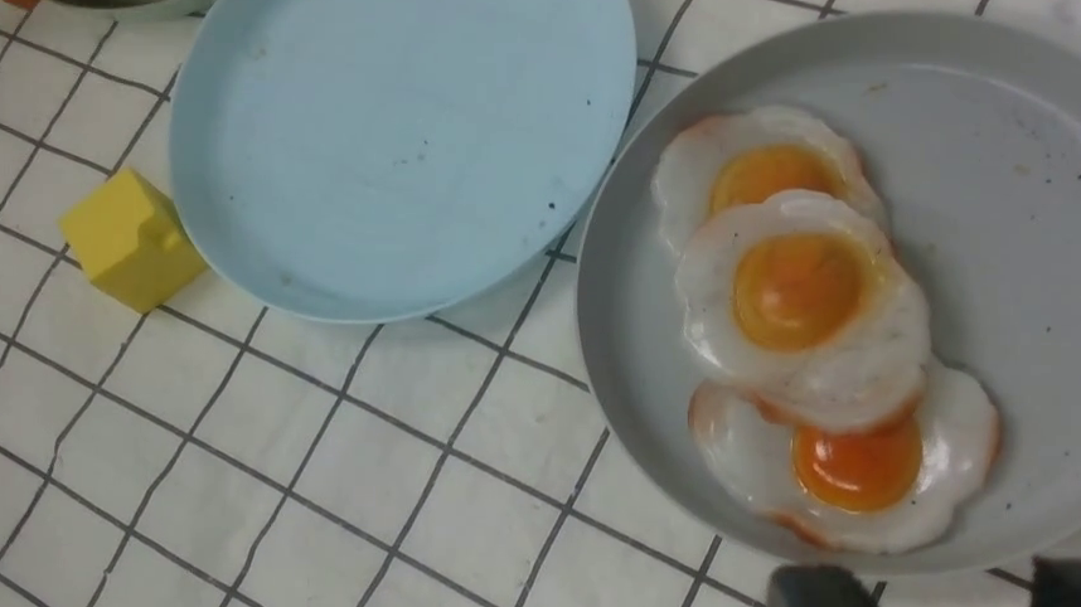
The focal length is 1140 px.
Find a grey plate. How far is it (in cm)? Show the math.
Pixel: (1036, 180)
Edges: (900, 14), (900, 574)
Apparent span = 574 - 14 = 560 px
Actual span ≈ 18.3 cm
Depth = focal length · actual span / apparent span = 1140 · 18.3 / 560 = 37.3 cm
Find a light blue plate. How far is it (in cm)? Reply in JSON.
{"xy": [408, 79], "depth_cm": 45.1}
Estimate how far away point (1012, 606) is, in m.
0.33
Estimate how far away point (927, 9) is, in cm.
39.3
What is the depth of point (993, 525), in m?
0.33
